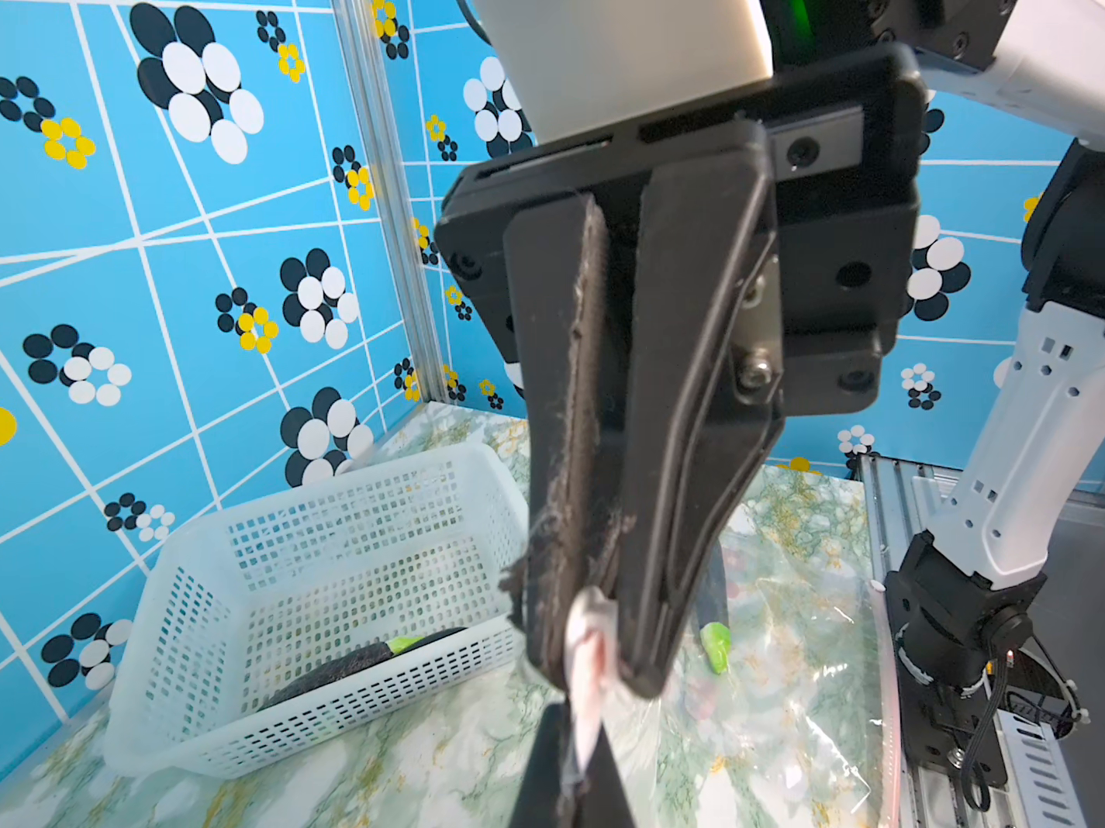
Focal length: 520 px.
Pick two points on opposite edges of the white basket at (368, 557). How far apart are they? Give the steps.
True span ≈ 25.3 cm
Edges: (271, 495), (346, 727)
Span in the image = √((346 − 271)² + (727 − 495)²) = 244 px
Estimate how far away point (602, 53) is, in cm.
10.1
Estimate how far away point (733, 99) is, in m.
0.10
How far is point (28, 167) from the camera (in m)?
0.44
